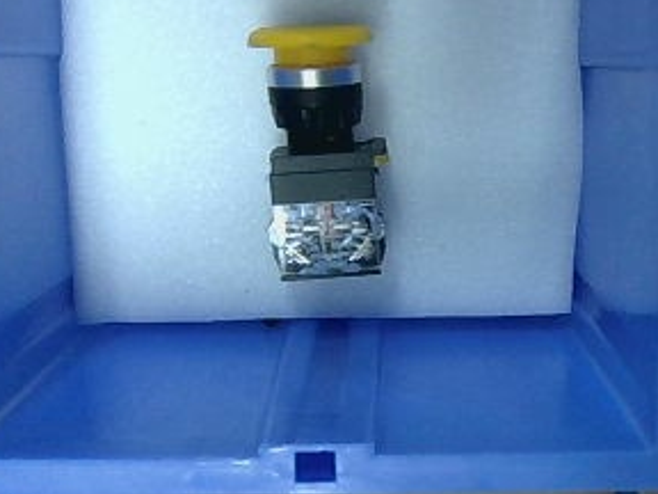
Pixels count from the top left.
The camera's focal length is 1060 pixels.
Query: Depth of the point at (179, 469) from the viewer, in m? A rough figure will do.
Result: It's about 0.30 m away.
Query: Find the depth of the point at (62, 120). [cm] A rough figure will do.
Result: 38 cm, roughly.
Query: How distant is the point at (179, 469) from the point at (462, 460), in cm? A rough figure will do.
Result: 8 cm or so.
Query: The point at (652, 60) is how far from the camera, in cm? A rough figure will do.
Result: 28 cm.
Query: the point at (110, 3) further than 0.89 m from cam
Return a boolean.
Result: false
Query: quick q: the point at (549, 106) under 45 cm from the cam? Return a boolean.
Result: true
